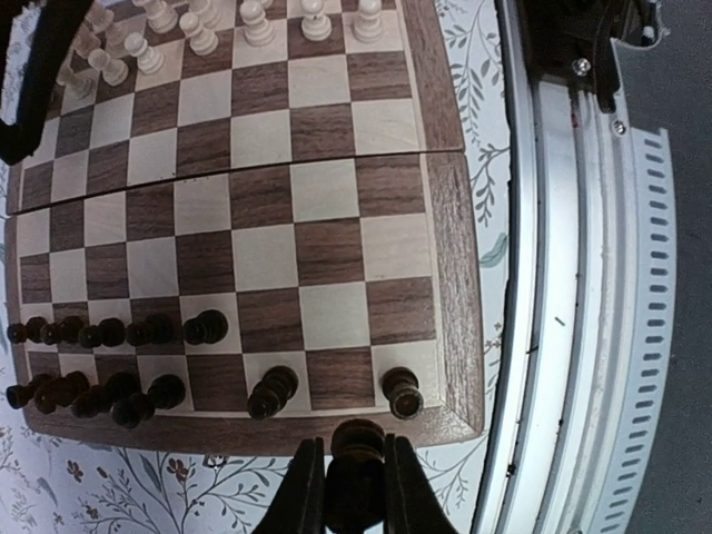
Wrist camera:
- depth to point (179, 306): 0.173m
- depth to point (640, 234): 0.194m
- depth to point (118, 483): 0.195m
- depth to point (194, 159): 0.176m
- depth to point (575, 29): 0.192m
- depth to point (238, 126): 0.176m
